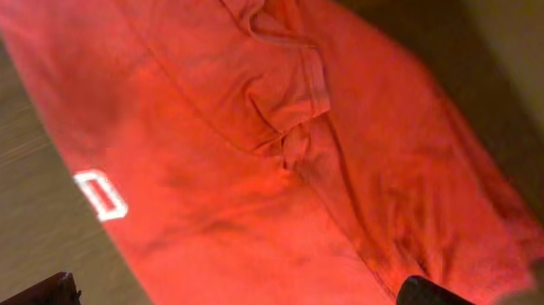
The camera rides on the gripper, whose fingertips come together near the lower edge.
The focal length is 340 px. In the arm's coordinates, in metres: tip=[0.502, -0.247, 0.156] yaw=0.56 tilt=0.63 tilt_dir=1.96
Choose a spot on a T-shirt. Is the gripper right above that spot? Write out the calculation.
T-shirt: pixel (262, 190)
Spot straight below the gripper: (212, 256)
Offset right in the image ≈ 0.038 m
Offset up in the image ≈ 0.051 m
Image right, in the arm's axes = (cos(yaw), sin(yaw)) = (cos(0.56), sin(0.56)) = (0.847, 0.531)
Image up, in the arm's axes = (-sin(yaw), cos(yaw)) = (-0.531, 0.847)
Move = offset right · image right + offset up · image up = 0.038 · (0.847, 0.531) + 0.051 · (-0.531, 0.847) = (0.005, 0.063) m
Target = tip + move = (0.502, -0.247) + (0.005, 0.063) = (0.507, -0.184) m
Distance to move = √(0.005² + 0.063²) = 0.063 m
Lined up (within 0.02 m)? 0.063 ≥ 0.02, so no
